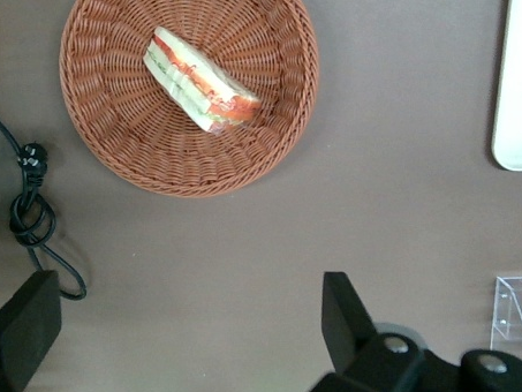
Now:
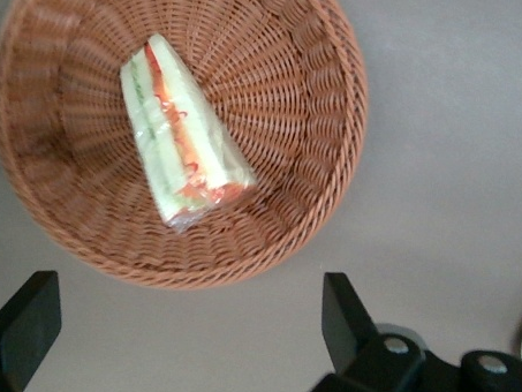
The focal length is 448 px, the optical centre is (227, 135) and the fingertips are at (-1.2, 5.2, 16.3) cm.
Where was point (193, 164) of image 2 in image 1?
[210, 91]
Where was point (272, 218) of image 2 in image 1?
[279, 120]
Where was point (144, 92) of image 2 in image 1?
[164, 65]
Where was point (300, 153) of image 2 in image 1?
[282, 71]
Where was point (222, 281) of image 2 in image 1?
[261, 172]
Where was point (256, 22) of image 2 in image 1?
out of view
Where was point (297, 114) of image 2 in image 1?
[270, 45]
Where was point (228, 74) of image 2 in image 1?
[214, 35]
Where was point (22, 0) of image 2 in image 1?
[66, 37]
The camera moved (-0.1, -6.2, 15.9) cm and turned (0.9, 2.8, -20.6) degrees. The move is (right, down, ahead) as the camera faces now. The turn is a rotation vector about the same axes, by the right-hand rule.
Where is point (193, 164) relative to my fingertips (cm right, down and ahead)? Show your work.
Same point in image 1: (210, 91)
Lens distortion: small
Without the rotation = (210, 91) rotated by (-0.9, -2.8, 20.6) degrees = (204, 91)
Parallax in y = 91 − 164 = -73 px
Pixels from centre = 91 − 135 = -44 px
Depth = (focal length × move down − pixels from centre × move ahead) / parallax = (448 × (-6.2) − (-44) × 15.9) / (-73) = (-2777.6 − (-699.6)) / (-73) = -2078 / (-73) = 28.5 cm
Right of the camera = (x − centre x) × depth / focal length = (193 − 227) × 28.5 / 448 = -2.2 cm
Down from the camera = (y − centre y) × depth / focal length = (164 − 135) × 28.5 / 448 = 1.8 cm
From the fingertips = (right, down, depth) − fingertips = (-2.2, 1.8, 28.5) − (-1.2, 5.2, 16.3) = (-1.0, -3.4, 12.2) cm
If I closed now, would that point be between the fingertips? no
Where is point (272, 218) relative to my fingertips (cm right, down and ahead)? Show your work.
Same point in image 1: (279, 120)
Lens distortion: small
Without the rotation = (279, 120) rotated by (-0.9, -2.8, 20.6) degrees = (258, 142)
Parallax in y = 142 − 218 = -76 px
Pixels from centre = 142 − 135 = 7 px
Depth = (focal length × move down − pixels from centre × move ahead) / parallax = (448 × (-6.2) − 7 × 15.9) / (-76) = (-2777.6 − 111.3) / (-76) = -2888.9 / (-76) = 38.0 cm
Right of the camera = (x − centre x) × depth / focal length = (272 − 227) × 38.0 / 448 = 3.8 cm
Down from the camera = (y − centre y) × depth / focal length = (218 − 135) × 38.0 / 448 = 7.0 cm
From the fingertips = (right, down, depth) − fingertips = (3.8, 7.0, 38.0) − (-1.2, 5.2, 16.3) = (5.0, 1.8, 21.7) cm
If I closed now, would that point be between the fingertips? no
